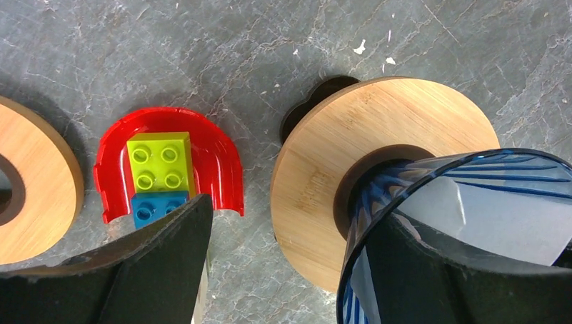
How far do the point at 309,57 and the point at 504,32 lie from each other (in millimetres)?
148

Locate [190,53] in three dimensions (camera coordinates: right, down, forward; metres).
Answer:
(-0.064, -0.072, 0.207)

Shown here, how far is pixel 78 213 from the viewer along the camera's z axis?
23.5 cm

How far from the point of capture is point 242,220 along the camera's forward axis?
9.97 inches

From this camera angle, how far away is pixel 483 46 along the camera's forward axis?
22.7 cm

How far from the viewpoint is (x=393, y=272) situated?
0.100 meters

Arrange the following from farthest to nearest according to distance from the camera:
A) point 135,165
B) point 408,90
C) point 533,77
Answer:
point 533,77 > point 135,165 > point 408,90

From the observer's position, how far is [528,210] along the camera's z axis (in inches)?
4.54

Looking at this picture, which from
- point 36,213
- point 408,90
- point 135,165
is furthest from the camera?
point 36,213

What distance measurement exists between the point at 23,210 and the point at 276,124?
178 mm

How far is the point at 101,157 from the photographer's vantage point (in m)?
0.196

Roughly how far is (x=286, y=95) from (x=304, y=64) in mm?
25

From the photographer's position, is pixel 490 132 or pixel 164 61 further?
pixel 164 61

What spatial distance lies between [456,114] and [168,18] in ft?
0.585

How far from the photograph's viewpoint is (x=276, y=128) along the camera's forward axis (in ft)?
0.757

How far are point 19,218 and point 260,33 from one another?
0.203 m

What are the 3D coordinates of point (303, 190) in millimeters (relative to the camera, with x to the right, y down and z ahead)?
(8, 13, 143)

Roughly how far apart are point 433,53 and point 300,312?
0.252 metres

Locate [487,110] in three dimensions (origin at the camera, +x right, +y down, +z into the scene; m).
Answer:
(0.163, -0.041, 0.246)

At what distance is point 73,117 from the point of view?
0.211 m

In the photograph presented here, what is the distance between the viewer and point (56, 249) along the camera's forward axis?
0.243 meters

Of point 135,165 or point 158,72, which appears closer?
point 135,165

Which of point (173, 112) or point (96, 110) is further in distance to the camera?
point (96, 110)
